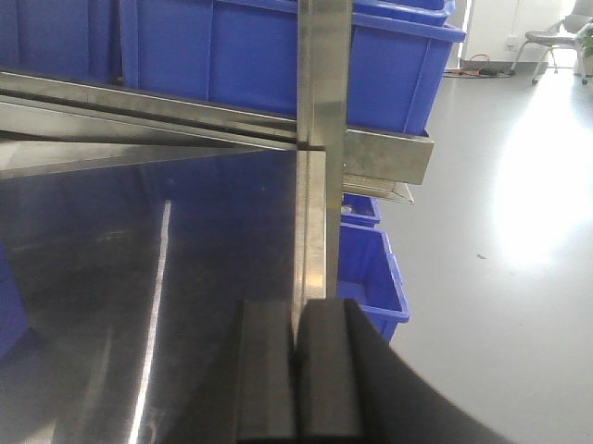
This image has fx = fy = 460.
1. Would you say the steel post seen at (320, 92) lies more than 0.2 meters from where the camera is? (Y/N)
Y
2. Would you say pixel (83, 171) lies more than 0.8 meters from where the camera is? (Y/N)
N
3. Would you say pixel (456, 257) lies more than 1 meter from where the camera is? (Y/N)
Y
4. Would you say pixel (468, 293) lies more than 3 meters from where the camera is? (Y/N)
N
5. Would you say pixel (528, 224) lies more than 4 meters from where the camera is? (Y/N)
N
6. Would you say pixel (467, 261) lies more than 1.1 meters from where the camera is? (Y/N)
Y
